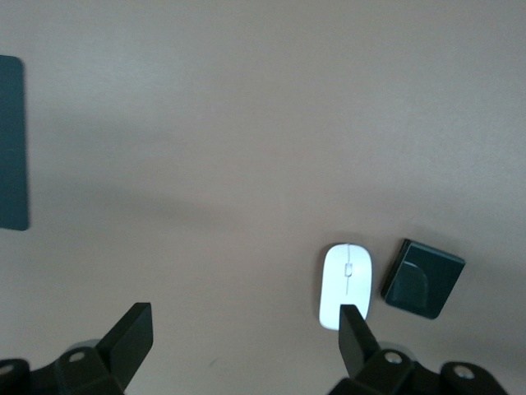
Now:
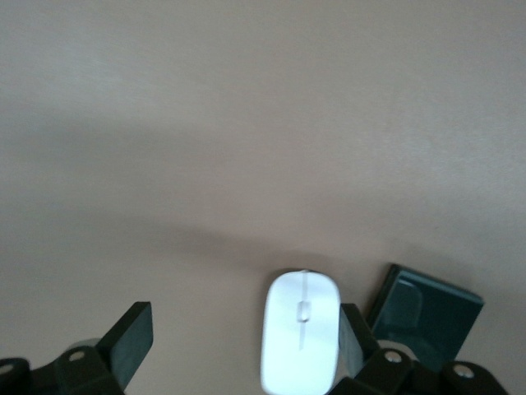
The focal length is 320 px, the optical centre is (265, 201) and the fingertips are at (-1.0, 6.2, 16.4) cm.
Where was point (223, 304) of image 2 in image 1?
[292, 268]
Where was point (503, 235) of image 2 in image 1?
[479, 219]
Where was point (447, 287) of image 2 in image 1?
[441, 253]
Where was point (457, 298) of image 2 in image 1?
[447, 260]
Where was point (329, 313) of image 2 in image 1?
[365, 271]
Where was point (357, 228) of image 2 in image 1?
[382, 215]
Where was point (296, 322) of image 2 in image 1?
[343, 276]
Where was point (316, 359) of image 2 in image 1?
[356, 300]
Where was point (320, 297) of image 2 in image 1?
[358, 261]
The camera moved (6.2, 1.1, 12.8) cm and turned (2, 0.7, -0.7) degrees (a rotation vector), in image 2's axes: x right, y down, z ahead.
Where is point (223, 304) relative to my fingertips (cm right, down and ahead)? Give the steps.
Same point in image 1: (292, 268)
Lens distortion: small
Without the rotation = (292, 268) rotated by (-2, -0.7, 0.7) degrees = (287, 280)
Parallax in x = 287 - 223 = 64 px
Pixels from centre = 287 - 265 = 22 px
Depth = (focal length × move right - pixels from centre × move ahead) / parallax = (320 × 6.2 - 22 × 12.8) / 64 = (1984 - 281.6) / 64 = 1702.4 / 64 = 26.6 cm
Right of the camera = (x - centre x) × depth / focal length = (223 - 265) × 26.6 / 320 = -3.5 cm
Down from the camera = (y - centre y) × depth / focal length = (304 - 201) × 26.6 / 320 = 8.6 cm
Offset = (right, down, depth) - fingertips = (-3.5, 8.6, 26.6) - (-1.0, 6.2, 16.4) = (-2.5, 2.4, 10.2) cm
If I closed now, would that point be between the fingertips? no
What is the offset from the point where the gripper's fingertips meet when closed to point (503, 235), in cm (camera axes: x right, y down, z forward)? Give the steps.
Same point in image 1: (479, 219)
Lens distortion: small
Without the rotation = (479, 219) rotated by (-2, -0.7, 0.7) degrees = (474, 233)
Parallax in x = 474 - 503 = -29 px
Pixels from centre = 474 - 265 = 209 px
Depth = (focal length × move right - pixels from centre × move ahead) / parallax = (320 × 6.2 - 209 × 12.8) / (-29) = (1984 - 2675.2) / (-29) = -691.2 / (-29) = 23.8 cm
Right of the camera ≈ 18.0 cm
Down from the camera ≈ 2.6 cm
Offset = (right, down, depth) - fingertips = (18.0, 2.6, 23.8) - (-1.0, 6.2, 16.4) = (19.0, -3.6, 7.4) cm
If I closed now, would that point be between the fingertips? no
